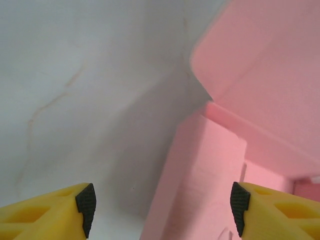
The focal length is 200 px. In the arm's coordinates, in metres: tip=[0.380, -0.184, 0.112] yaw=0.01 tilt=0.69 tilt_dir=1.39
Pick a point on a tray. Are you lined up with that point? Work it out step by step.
Tray: pixel (200, 175)
Where the gripper would land, going straight down: (147, 179)
Gap right in the picture ≈ 0.027 m
Gap up in the picture ≈ 0.007 m
Picture right, in the arm's axes = (cos(yaw), sin(yaw)) = (cos(0.01), sin(0.01)) = (1.000, 0.010)
Picture up, in the arm's axes = (-sin(yaw), cos(yaw)) = (-0.010, 1.000)
Move = gap right · picture right + gap up · picture up = 0.027 · (1.000, 0.010) + 0.007 · (-0.010, 1.000) = (0.027, 0.007) m
Goal = tip + move = (0.380, -0.184) + (0.027, 0.007) = (0.407, -0.177) m
Length of the move = √(0.027² + 0.007²) = 0.028 m
Lined up (within 0.02 m)? 0.028 ≥ 0.02, so no
